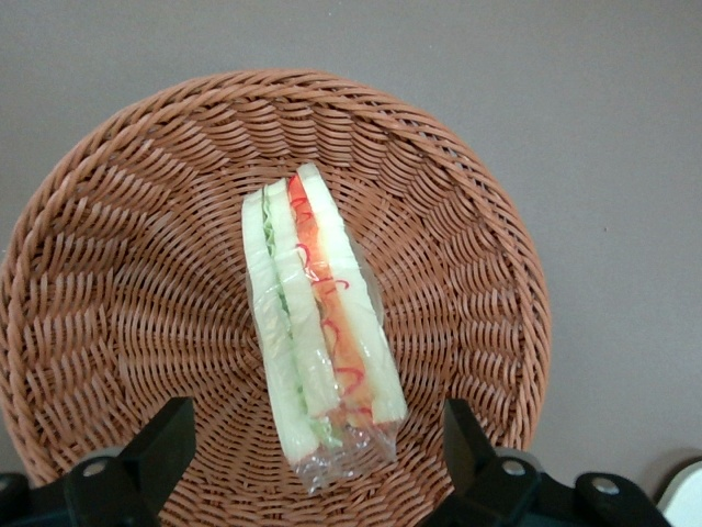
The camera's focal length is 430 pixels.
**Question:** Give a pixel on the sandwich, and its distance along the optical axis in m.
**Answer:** (316, 318), 0.17 metres

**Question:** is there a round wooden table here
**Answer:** no

